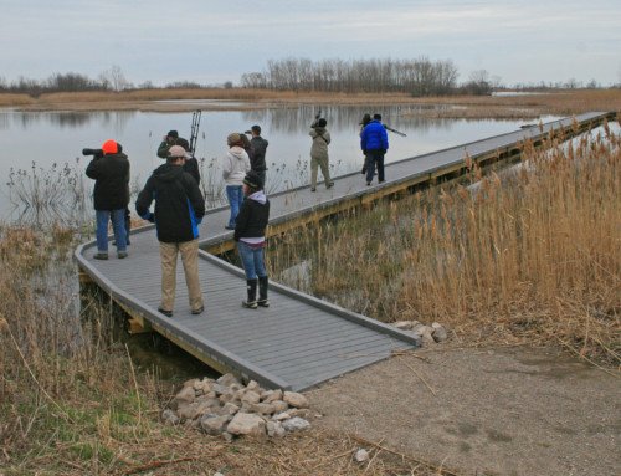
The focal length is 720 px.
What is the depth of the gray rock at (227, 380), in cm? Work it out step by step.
Edge pixels: (216, 382), (239, 380)
Real size ~ 18.5 cm
Size in pixels = sqrt((239 - 216)**2 + (382 - 380)**2) = 23 px
Distance from the camera = focal length * real size / size in pixels = 720 * 18.5 / 23 = 579.1 cm
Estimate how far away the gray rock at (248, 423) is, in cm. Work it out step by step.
Edge pixels: (227, 425), (265, 425)
Real size ~ 24.4 cm
Size in pixels = 265 - 227 = 38 px
Distance from the camera = focal length * real size / size in pixels = 720 * 24.4 / 38 = 462.3 cm
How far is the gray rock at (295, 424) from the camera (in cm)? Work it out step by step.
Edge pixels: (282, 425), (309, 422)
Real size ~ 17.7 cm
Size in pixels = sqrt((309 - 282)**2 + (425 - 422)**2) = 27 px
Distance from the camera = focal length * real size / size in pixels = 720 * 17.7 / 27 = 472.0 cm
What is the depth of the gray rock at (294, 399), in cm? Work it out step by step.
Edge pixels: (282, 396), (308, 403)
Real size ~ 18.7 cm
Size in pixels = sqrt((308 - 282)**2 + (403 - 396)**2) = 27 px
Distance from the camera = focal length * real size / size in pixels = 720 * 18.7 / 27 = 498.7 cm
